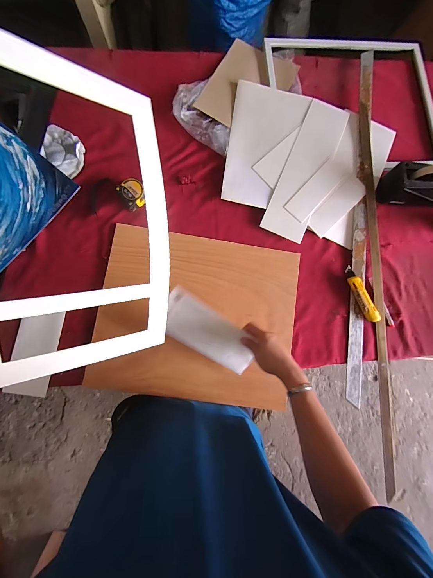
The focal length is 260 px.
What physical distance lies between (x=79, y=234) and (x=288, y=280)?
1.774 feet

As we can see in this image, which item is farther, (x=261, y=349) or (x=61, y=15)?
(x=61, y=15)

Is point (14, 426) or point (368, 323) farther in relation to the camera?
point (14, 426)

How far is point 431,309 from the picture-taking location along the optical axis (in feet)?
2.297

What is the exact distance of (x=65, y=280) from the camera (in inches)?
24.77

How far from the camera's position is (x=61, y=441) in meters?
1.256

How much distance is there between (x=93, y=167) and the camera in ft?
2.203

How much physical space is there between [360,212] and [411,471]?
1.524 m

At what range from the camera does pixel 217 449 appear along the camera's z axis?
379mm

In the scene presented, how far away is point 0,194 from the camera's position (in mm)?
546

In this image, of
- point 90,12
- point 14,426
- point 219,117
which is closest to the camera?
point 219,117

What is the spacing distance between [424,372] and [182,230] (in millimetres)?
1641

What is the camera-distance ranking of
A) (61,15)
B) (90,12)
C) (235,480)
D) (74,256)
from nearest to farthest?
1. (235,480)
2. (74,256)
3. (90,12)
4. (61,15)

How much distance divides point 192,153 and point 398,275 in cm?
65.7

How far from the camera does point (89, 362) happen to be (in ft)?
1.343

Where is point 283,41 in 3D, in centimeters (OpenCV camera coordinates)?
(19.9, -74.0, 77.1)

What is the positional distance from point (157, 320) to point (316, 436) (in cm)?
33.3

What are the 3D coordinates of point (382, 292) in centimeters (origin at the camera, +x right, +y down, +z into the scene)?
(44.6, 0.9, 69.4)

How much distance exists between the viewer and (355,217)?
0.705 meters

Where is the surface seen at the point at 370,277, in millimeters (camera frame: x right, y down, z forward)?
(415, -32, 696)

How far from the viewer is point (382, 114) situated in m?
0.830

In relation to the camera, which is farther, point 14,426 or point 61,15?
point 61,15

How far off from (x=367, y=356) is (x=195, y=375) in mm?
446
